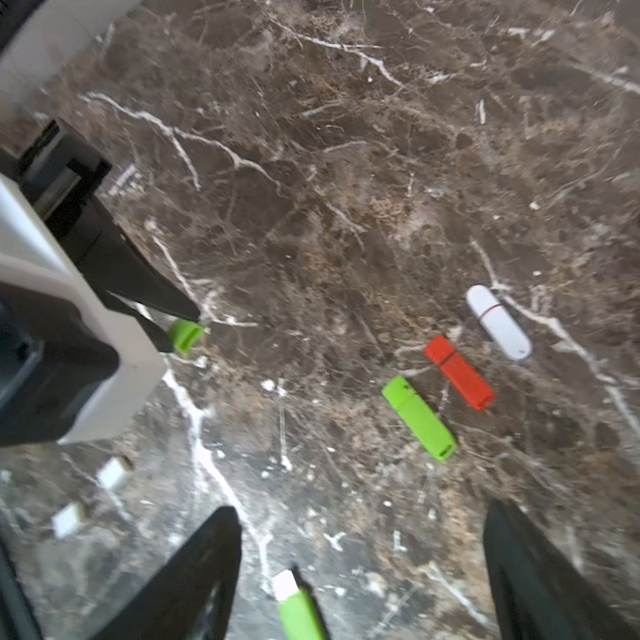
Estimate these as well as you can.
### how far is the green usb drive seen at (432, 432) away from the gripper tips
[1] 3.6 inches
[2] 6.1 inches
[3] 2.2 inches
2

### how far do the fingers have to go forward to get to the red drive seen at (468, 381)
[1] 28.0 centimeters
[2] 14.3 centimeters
2

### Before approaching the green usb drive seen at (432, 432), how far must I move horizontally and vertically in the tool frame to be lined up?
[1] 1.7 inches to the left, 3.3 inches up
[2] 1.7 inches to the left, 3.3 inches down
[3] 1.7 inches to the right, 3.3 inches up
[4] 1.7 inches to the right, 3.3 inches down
4

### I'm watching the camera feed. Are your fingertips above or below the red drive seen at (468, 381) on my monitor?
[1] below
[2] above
1

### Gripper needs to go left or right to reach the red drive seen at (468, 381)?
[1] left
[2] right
2

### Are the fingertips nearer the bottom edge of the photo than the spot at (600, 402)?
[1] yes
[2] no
1

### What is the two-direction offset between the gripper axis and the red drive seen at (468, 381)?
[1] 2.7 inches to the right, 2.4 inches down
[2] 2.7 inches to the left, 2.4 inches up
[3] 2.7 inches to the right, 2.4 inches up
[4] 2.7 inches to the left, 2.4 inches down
1

